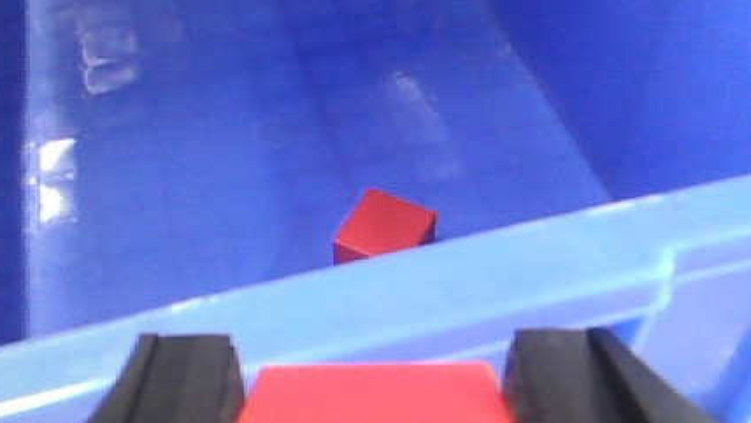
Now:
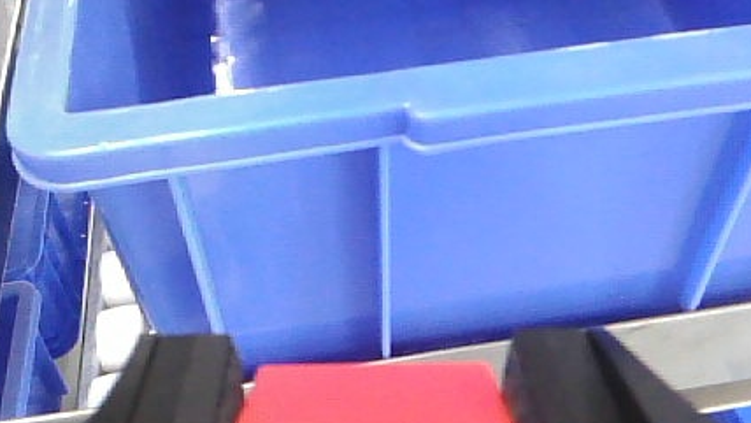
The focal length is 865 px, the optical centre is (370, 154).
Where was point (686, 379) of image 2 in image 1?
out of view
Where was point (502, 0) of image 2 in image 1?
[363, 84]
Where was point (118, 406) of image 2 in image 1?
on the gripper
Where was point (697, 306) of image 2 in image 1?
out of view
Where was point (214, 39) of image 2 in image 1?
[28, 153]
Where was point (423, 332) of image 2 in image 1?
out of view
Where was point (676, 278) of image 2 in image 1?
out of view
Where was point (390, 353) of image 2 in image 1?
out of view
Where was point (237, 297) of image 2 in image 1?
out of view
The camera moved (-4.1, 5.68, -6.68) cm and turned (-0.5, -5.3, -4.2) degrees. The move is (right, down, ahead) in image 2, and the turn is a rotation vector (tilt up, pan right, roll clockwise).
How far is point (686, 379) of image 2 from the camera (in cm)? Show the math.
Same point in image 1: out of view, so can't triangulate
Depth by eye ≈ 41.3 cm
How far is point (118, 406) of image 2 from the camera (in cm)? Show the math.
Same point in image 1: it moves with the camera, so can't triangulate
Depth by eye ≈ 9.5 cm
